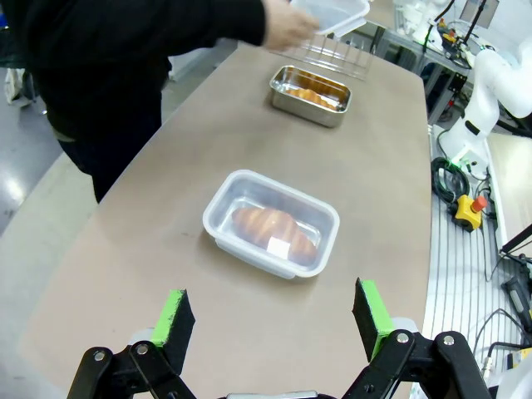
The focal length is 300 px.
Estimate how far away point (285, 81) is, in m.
0.731
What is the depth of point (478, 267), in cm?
68.9
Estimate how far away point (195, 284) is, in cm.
43.2
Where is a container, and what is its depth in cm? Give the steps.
Location: (246, 191)
Edges: (211, 200), (330, 251)
Size in the image = sqrt((330 - 211)^2 + (251 - 200)^2) = 129 px
True size ≈ 20.0 cm
Depth = focal length * true size / size in the image = 300 * 20.0 / 129 = 46.5 cm
